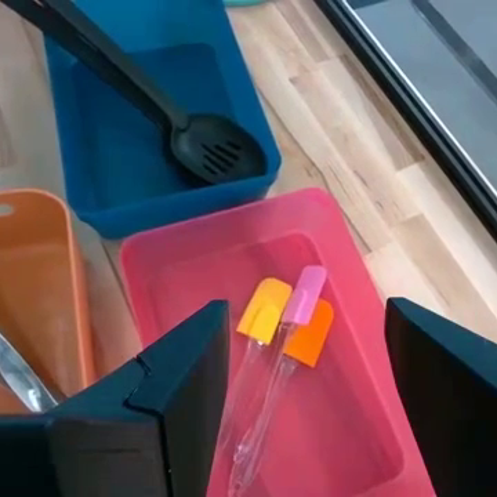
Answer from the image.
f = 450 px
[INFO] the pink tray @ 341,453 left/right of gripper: right
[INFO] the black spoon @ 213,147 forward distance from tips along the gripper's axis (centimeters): 35.1
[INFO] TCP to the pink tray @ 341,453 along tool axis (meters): 0.189
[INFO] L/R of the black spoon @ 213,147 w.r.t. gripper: left
